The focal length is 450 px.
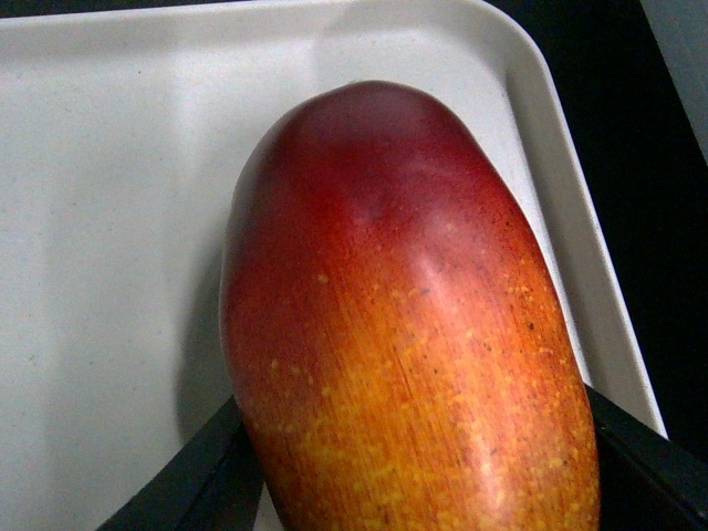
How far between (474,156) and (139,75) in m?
0.10

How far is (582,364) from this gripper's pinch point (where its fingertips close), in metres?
0.04

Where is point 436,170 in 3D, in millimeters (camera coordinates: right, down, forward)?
(11, -16, 69)

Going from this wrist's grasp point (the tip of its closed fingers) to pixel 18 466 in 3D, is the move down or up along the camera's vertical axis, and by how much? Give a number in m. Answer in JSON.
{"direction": "down", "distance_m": 0.021}

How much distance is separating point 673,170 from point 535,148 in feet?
0.16

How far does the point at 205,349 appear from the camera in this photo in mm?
108

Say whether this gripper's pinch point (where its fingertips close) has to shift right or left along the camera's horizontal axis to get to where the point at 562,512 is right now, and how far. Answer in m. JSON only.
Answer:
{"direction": "right", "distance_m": 0.018}

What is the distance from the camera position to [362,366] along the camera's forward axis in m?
0.06

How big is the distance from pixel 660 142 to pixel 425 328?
0.13 metres

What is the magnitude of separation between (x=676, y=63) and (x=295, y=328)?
4.92 inches

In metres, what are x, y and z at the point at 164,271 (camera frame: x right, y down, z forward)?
(-0.052, -0.001, 0.115)

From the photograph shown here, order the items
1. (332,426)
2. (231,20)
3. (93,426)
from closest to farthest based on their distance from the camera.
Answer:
1. (332,426)
2. (93,426)
3. (231,20)

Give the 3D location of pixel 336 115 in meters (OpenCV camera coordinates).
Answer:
(-0.005, -0.027, 0.076)

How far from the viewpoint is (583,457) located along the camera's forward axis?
0.211 feet

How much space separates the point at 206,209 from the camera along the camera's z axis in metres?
0.12

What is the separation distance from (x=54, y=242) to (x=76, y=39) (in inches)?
2.27

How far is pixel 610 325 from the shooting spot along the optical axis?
0.363 ft

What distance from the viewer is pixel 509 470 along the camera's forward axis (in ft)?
0.19

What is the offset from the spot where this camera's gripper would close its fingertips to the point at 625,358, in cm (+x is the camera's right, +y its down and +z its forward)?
(5.4, -0.2, 0.7)

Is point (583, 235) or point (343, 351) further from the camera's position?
point (583, 235)

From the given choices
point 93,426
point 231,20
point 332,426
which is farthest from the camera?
point 231,20

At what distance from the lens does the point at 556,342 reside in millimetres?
67

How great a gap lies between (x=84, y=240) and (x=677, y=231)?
16.7cm

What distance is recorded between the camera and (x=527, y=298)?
66 millimetres

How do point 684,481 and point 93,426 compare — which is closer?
point 684,481

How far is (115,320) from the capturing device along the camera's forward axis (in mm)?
110

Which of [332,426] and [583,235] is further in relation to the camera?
[583,235]
